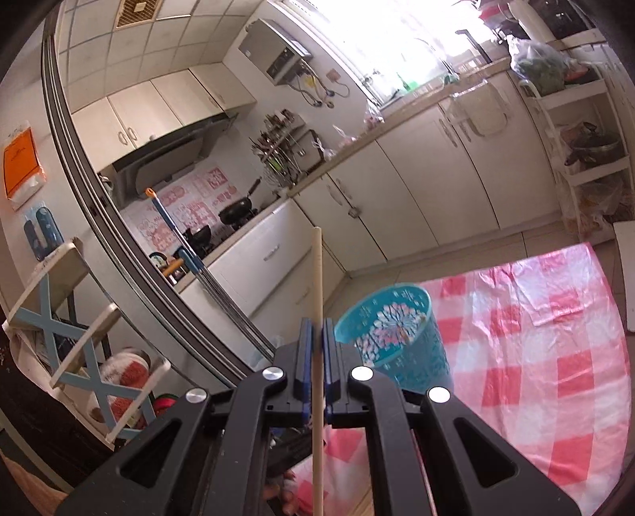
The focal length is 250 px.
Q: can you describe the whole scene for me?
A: it's a tilted wide-angle view of a kitchen with white cabinets, a counter running under a bright window, and pans near the stove. in front there's a surface covered with a pink and white checked cloth, with a blue bin by its edge. a black gripper holding a thin wooden stick reaches in from the bottom.
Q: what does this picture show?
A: a black gripper holding a thin wooden stick in a kitchen with white cabinets and a checked cloth in front.
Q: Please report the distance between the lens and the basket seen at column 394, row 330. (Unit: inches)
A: 12.5
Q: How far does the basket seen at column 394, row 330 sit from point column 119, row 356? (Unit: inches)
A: 20.8
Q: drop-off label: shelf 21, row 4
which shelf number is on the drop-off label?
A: the label says shelf 21.
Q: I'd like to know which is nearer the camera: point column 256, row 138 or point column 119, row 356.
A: point column 119, row 356
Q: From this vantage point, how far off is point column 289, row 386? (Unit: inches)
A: 3.0
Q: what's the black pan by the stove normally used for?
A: cooking or frying food
